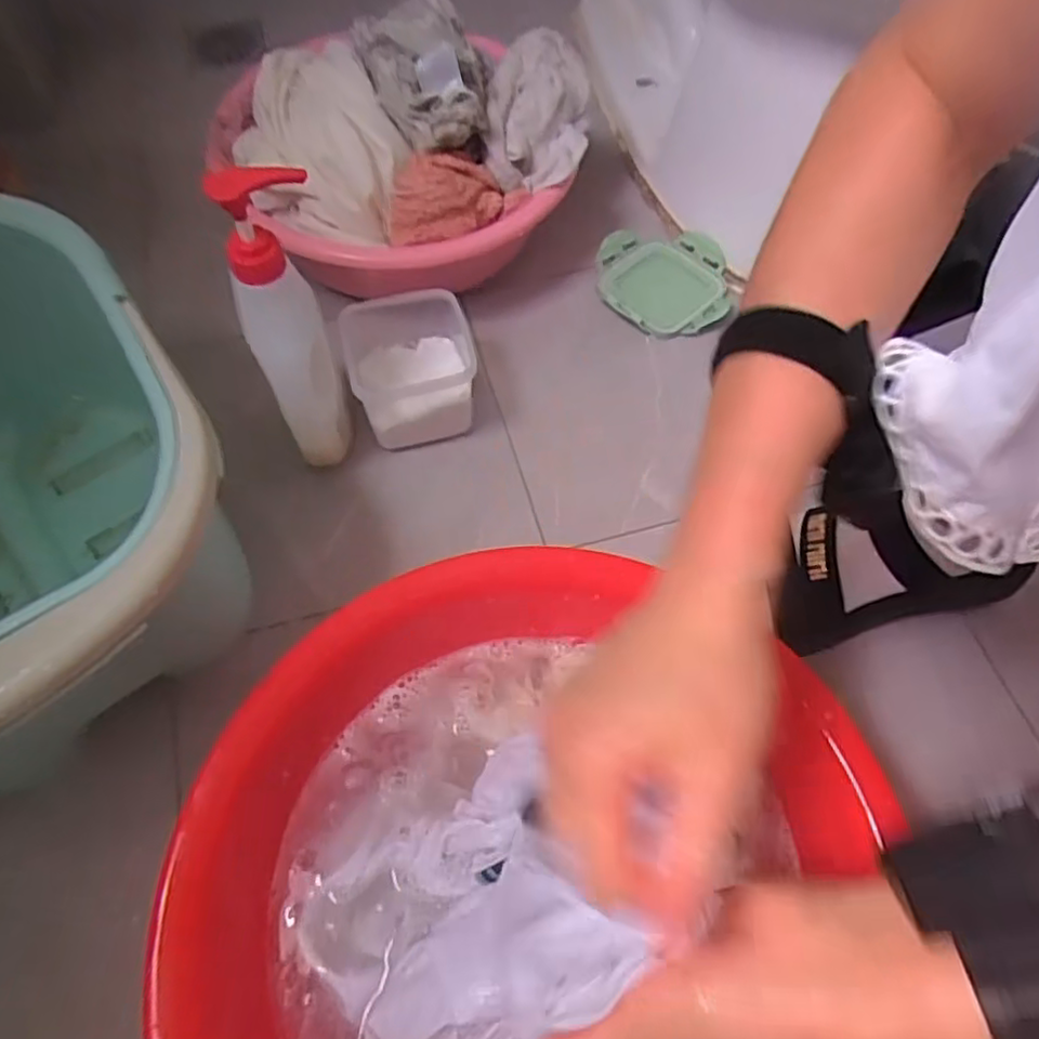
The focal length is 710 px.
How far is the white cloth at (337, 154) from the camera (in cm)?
61.1
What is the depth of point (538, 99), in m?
0.613
